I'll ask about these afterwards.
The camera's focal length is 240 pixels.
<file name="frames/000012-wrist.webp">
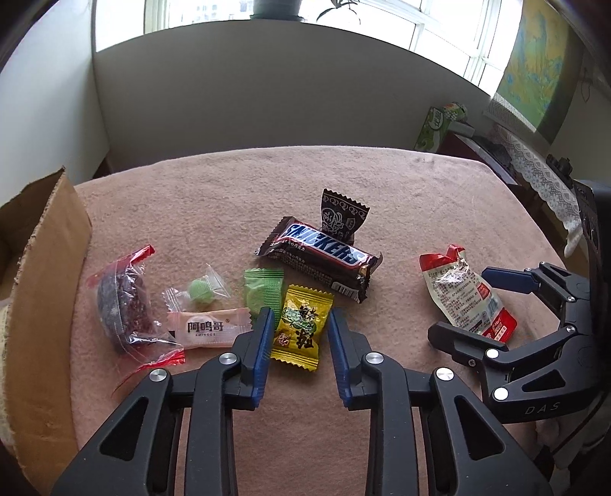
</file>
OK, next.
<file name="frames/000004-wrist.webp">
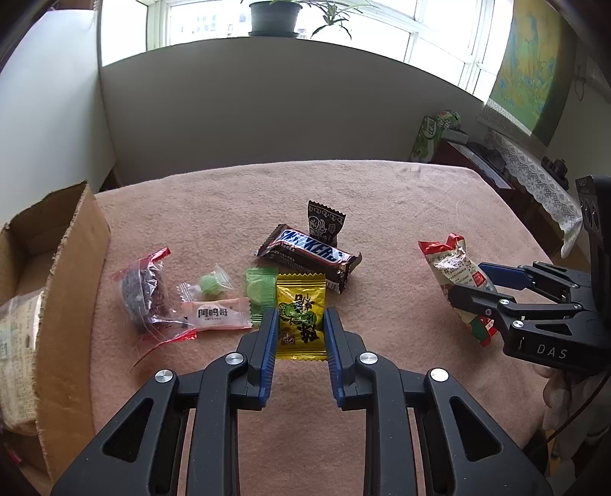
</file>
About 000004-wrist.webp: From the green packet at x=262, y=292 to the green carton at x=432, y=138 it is thirty-six inches.
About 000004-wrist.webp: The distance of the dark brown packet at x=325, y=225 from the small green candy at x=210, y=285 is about four inches.
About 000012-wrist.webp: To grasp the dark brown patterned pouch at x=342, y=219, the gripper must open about one inch.
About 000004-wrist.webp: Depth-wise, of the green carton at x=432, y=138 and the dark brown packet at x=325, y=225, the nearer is the dark brown packet.
